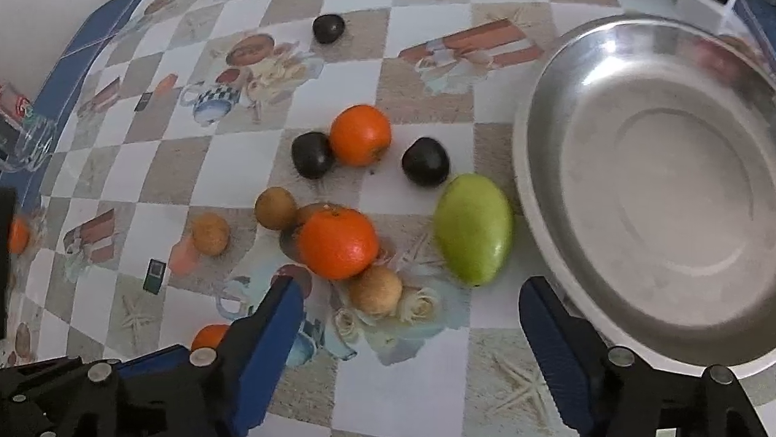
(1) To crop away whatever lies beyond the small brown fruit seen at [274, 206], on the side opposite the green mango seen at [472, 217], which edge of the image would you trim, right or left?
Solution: left
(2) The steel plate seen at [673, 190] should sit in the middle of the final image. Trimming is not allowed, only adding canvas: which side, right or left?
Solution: right
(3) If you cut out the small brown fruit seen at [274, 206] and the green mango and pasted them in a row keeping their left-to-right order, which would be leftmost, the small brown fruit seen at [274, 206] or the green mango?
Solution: the small brown fruit
